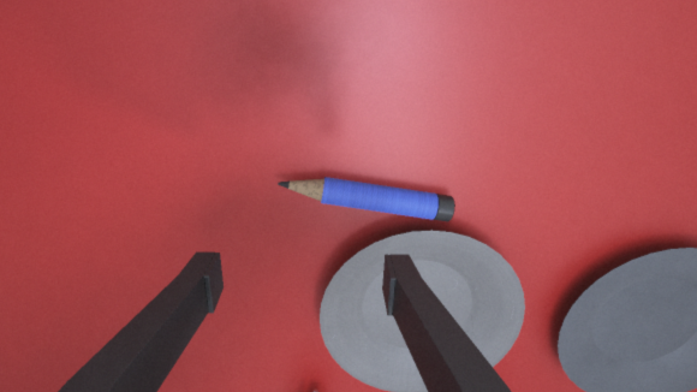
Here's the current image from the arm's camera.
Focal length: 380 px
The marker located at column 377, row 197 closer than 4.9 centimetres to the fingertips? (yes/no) No.
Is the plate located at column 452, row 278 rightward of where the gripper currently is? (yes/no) Yes.
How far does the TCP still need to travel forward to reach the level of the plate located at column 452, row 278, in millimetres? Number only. 109
